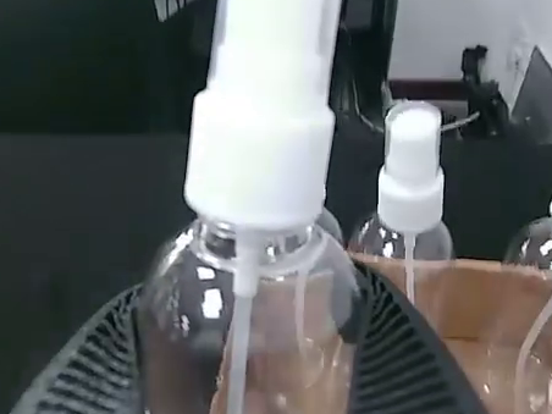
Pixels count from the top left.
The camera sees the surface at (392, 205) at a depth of 18 centimeters.
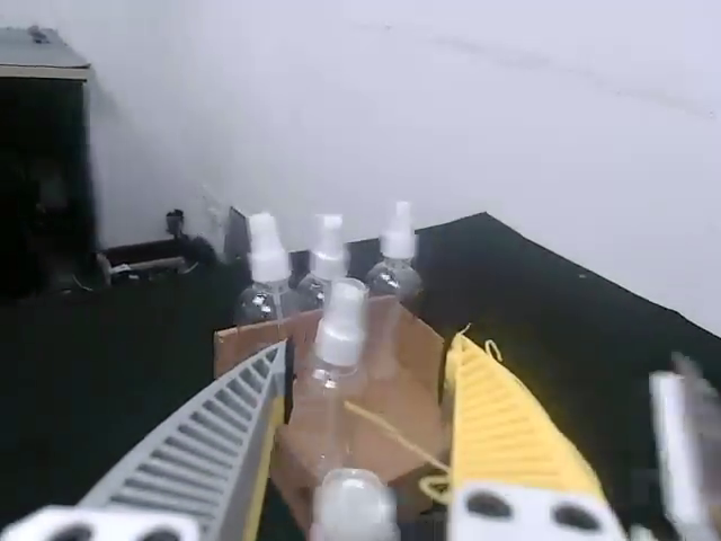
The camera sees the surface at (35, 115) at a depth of 135 centimeters.
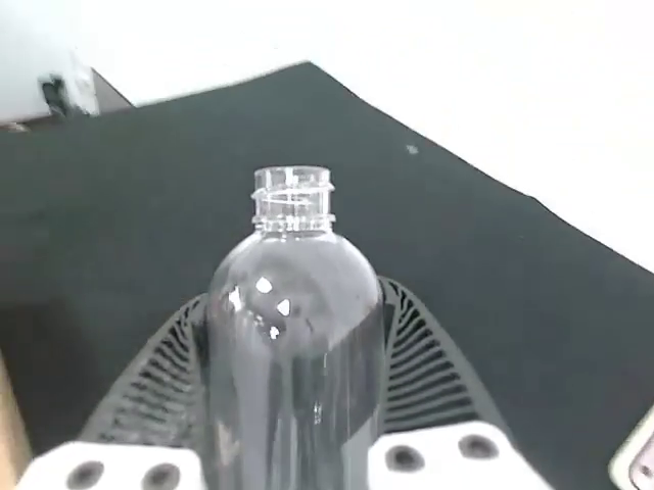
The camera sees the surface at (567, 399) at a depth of 23 centimeters.
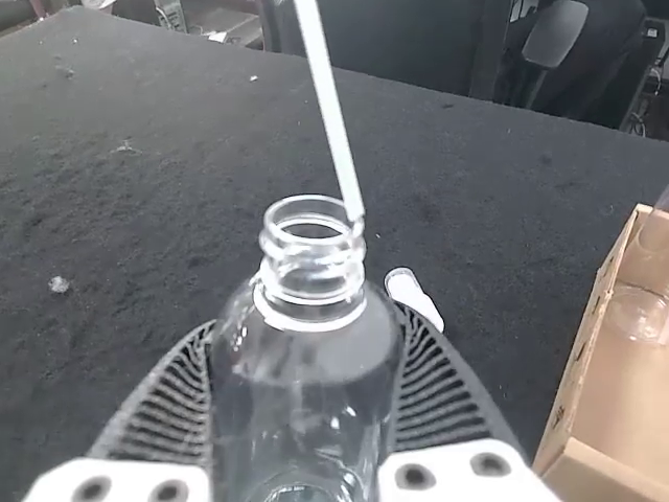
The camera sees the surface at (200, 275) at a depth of 32 centimeters.
